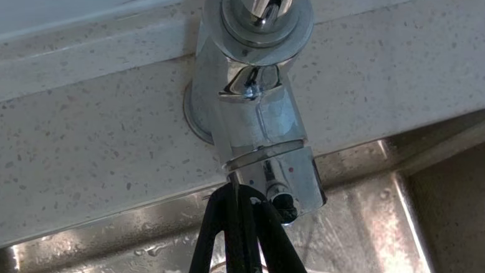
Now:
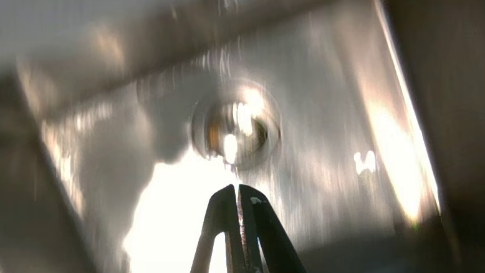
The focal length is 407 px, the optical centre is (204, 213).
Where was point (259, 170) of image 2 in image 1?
out of view
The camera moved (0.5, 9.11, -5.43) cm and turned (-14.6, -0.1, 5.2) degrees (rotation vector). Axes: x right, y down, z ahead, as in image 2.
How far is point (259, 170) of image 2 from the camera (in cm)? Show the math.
Match in image 1: out of view, so can't triangulate
Depth by eye ≈ 54.1 cm
